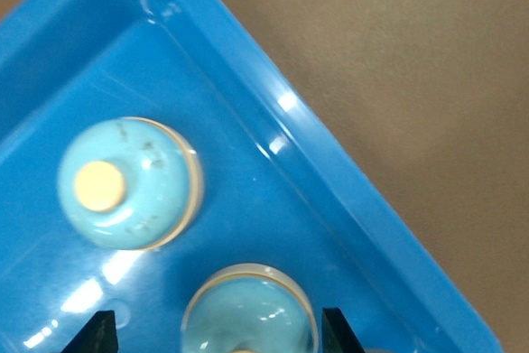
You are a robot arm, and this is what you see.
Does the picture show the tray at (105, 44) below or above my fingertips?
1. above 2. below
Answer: 1
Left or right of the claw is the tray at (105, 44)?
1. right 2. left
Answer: 2
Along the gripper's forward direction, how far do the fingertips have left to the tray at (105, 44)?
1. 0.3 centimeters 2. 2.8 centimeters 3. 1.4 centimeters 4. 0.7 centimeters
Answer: 2
